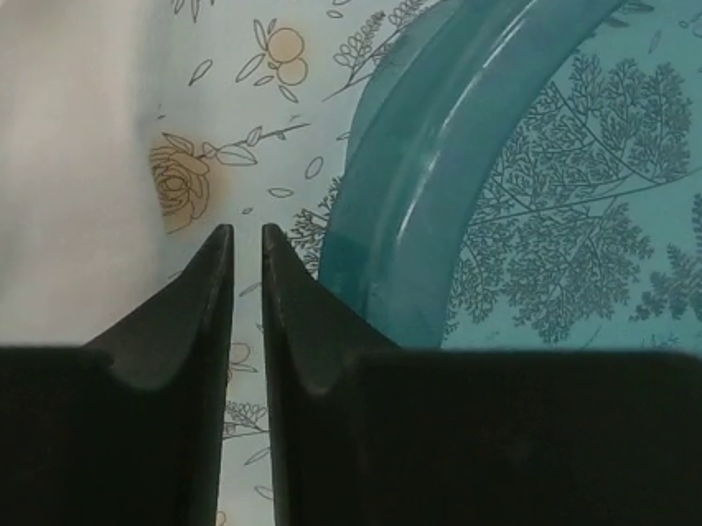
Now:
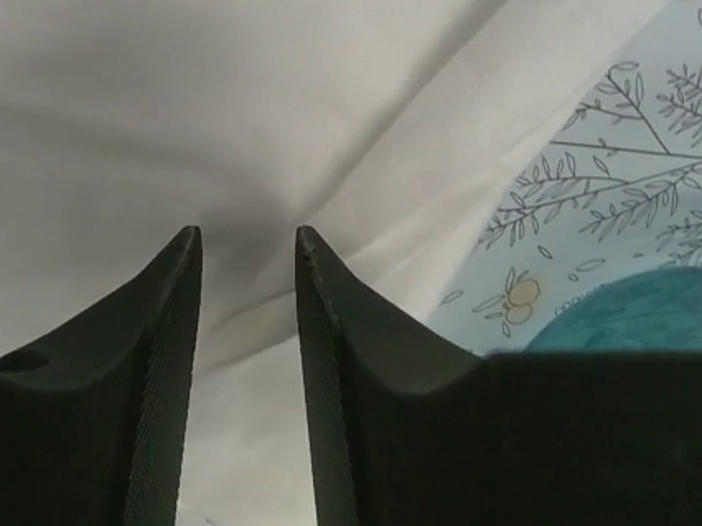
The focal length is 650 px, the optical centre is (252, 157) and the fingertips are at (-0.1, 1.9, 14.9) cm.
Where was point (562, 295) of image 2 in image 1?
[334, 39]
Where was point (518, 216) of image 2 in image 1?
out of view
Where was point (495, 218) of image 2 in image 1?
out of view
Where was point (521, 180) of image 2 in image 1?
out of view
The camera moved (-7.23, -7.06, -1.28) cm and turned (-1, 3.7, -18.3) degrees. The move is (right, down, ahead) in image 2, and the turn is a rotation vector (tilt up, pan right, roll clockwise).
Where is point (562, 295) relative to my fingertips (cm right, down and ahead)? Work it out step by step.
Same point in image 1: (334, 39)
Lens distortion: small
Corrected for the turn = (334, 39) rotated by (1, -3.7, 18.3) degrees = (327, 53)
Parallax in y = 53 − 295 = -242 px
Pixels from centre = 53 − 157 = -104 px
Depth = (focal length × move down − pixels from centre × move ahead) / parallax = (650 × (-7.06) − (-104) × (-1.28)) / (-242) = (-4589 − 133.12) / (-242) = -4722.12 / (-242) = 19.5 cm
Right of the camera = (x − centre x) × depth / focal length = (562 − 252) × 19.5 / 650 = 9.3 cm
Down from the camera = (y − centre y) × depth / focal length = (295 − 157) × 19.5 / 650 = 4.1 cm
Offset = (right, down, depth) − fingertips = (9.3, 4.1, 19.5) − (-0.1, 1.9, 14.9) = (9.4, 2.2, 4.6) cm
Would closing now pinch that exact spot? no
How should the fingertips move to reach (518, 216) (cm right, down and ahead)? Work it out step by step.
Same point in image 1: out of view, so can't triangulate
Depth by eye ≈ 17.6 cm
Right of the camera = (x − centre x) × depth / focal length = (518 − 252) × 17.6 / 650 = 7.2 cm
Down from the camera = (y − centre y) × depth / focal length = (216 − 157) × 17.6 / 650 = 1.6 cm
Offset = (right, down, depth) − fingertips = (7.2, 1.6, 17.6) − (-0.1, 1.9, 14.9) = (7.3, -0.3, 2.7) cm
Would closing now pinch that exact spot? no
